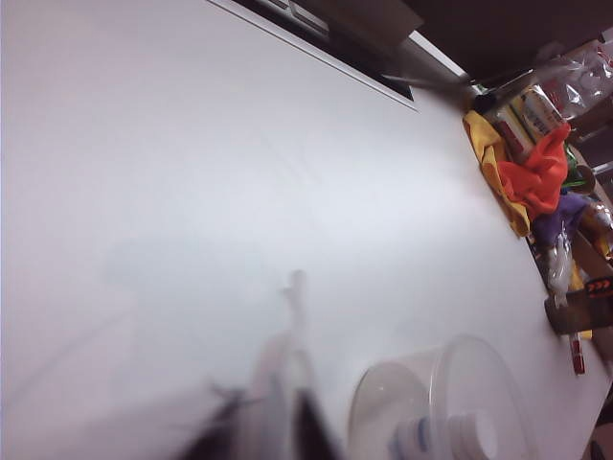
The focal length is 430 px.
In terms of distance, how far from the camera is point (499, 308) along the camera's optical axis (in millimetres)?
615

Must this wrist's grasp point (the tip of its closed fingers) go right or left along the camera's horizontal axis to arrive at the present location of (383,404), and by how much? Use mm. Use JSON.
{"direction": "right", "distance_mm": 63}

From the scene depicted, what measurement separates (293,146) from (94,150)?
17.4 centimetres

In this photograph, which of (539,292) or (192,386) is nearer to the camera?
(192,386)

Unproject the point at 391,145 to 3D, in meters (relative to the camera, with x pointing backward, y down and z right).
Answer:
(-0.526, -0.104, 0.093)

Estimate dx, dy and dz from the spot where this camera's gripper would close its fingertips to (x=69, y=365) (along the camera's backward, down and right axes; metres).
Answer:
(-0.092, 0.020, -0.095)

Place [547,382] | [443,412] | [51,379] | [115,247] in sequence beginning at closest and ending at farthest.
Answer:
[51,379] < [115,247] < [443,412] < [547,382]

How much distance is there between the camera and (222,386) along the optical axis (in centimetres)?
23.7

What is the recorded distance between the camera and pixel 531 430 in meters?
0.547

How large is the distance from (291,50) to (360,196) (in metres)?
0.157

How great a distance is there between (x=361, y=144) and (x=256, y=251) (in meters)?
0.222

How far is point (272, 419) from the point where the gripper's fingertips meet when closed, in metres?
0.176

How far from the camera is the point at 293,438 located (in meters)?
0.262

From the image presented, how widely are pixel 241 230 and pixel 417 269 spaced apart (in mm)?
239

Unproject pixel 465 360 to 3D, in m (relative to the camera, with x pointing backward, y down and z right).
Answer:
(-0.323, 0.096, 0.111)

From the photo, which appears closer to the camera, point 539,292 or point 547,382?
point 547,382

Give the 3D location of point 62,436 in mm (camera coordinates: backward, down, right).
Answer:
(-174, 82, -101)

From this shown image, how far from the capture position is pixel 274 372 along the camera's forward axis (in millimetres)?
269

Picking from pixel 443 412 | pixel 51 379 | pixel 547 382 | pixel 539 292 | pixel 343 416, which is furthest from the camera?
pixel 539 292

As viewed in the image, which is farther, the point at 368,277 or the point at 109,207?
the point at 368,277

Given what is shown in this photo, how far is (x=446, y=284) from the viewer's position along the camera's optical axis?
508 millimetres

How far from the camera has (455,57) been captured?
0.794m

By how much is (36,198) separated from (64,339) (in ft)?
0.215

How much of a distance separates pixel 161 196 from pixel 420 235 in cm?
32.7

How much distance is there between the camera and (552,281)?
0.838 metres

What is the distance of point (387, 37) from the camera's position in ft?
2.015

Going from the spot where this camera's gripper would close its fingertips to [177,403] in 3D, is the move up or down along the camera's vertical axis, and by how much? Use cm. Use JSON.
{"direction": "down", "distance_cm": 4.7}
